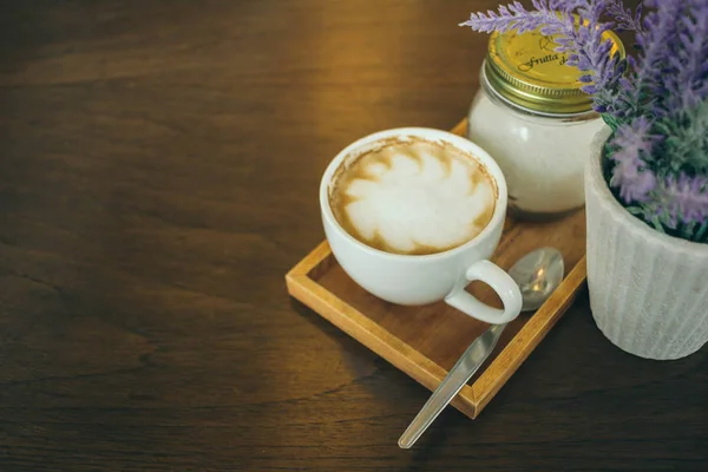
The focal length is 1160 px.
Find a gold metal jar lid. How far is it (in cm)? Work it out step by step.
Pixel: (537, 72)
Edges: (486, 57), (591, 98)
Span in the image = √((591 − 486)² + (98 − 57)²) = 113 px
Real span ≈ 6.0 cm
Distance = focal length × real span ÷ span in the image = 1160 × 6.0 ÷ 113 = 61.6 cm
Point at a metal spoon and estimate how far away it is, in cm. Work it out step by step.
Pixel: (533, 295)
Edges: (401, 446), (557, 250)
Span in the image = √((557 − 401)² + (446 − 250)²) = 251 px
Real span ≈ 13.4 cm
Distance = focal length × real span ÷ span in the image = 1160 × 13.4 ÷ 251 = 61.9 cm
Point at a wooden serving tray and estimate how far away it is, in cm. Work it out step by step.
Pixel: (441, 321)
Edges: (295, 297), (578, 290)
Span in the image = √((578 − 295)² + (297 − 290)²) = 283 px
Real span ≈ 15.1 cm
Distance = focal length × real span ÷ span in the image = 1160 × 15.1 ÷ 283 = 61.9 cm
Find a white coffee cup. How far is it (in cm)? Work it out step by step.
Pixel: (426, 267)
Edges: (322, 179), (520, 307)
Span in the image = √((520 − 322)² + (307 − 179)²) = 236 px
Real span ≈ 12.0 cm
Distance = focal length × real span ÷ span in the image = 1160 × 12.0 ÷ 236 = 59.0 cm
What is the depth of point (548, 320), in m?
0.608
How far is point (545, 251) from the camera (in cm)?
64.1
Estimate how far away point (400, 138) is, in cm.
64.6
